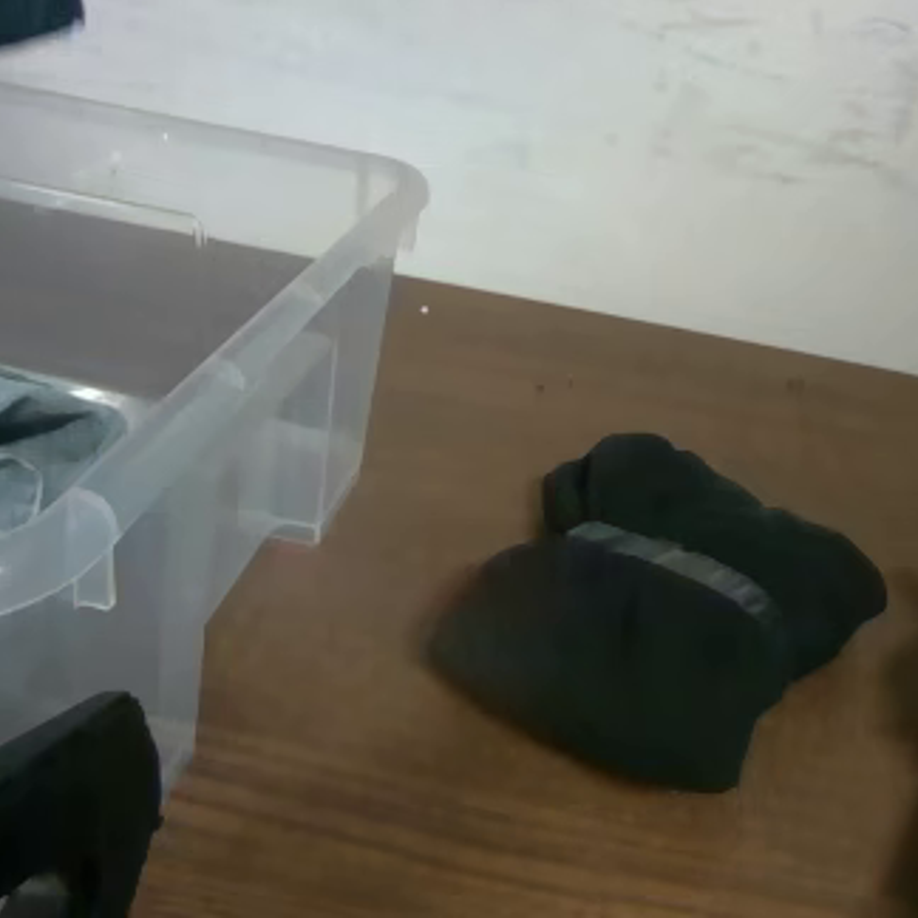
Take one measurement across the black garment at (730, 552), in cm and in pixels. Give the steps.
Actual size: about 13.4 cm
Edge pixels: (578, 463), (856, 627)
Apparent size = sqrt((856 - 578)^2 + (627 - 463)^2) = 323 px
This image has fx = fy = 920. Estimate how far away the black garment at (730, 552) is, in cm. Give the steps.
Depth = focal length * actual size / apparent size = 920 * 13.4 / 323 = 38.2 cm
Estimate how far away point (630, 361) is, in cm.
58.3
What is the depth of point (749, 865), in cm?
28.1
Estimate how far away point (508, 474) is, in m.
0.44
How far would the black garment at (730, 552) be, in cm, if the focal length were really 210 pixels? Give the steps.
Depth = focal length * actual size / apparent size = 210 * 13.4 / 323 = 8.7 cm
